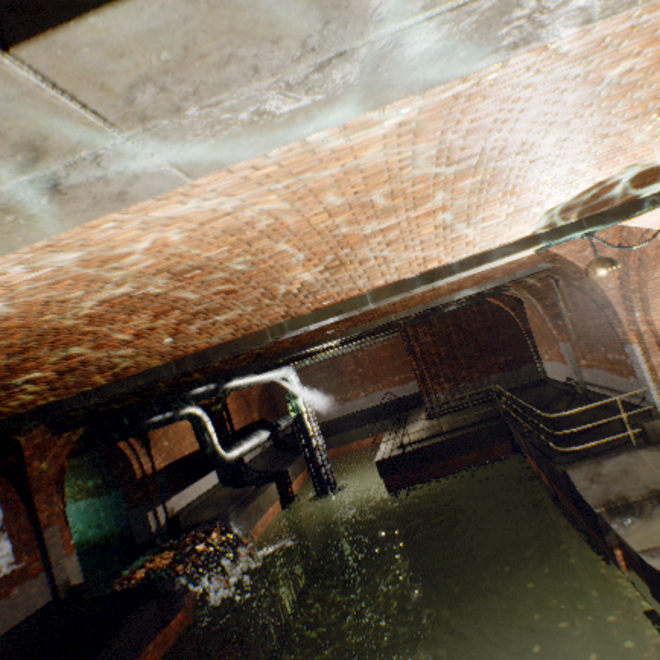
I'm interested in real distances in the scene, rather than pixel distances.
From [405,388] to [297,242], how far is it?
27030 mm

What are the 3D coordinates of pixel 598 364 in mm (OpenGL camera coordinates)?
(7193, -902, -12625)

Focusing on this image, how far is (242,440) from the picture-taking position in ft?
61.3

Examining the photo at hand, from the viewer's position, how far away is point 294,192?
2.72 metres

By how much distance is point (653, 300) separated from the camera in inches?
348

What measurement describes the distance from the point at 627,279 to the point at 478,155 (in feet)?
24.7

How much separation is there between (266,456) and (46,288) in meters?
24.2

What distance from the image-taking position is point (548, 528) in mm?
16439

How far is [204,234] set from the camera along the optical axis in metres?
3.01

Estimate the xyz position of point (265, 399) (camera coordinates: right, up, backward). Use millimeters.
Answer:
(-3803, -4130, -29802)

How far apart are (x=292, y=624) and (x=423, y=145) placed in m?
19.1

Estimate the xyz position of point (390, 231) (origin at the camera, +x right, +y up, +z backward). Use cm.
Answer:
(54, 87, -426)

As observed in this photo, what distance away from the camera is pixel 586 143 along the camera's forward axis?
11.8ft

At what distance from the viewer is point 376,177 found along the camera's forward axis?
9.71ft

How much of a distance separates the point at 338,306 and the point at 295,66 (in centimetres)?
478

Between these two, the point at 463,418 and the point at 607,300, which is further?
the point at 463,418

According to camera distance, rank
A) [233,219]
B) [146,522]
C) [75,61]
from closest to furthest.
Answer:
[75,61] → [233,219] → [146,522]

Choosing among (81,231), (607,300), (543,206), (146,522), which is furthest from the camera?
(146,522)

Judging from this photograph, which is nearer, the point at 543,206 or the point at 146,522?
the point at 543,206

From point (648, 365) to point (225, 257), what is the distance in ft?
30.5

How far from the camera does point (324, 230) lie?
377 centimetres

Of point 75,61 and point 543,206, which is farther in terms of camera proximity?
point 543,206

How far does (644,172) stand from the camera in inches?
177
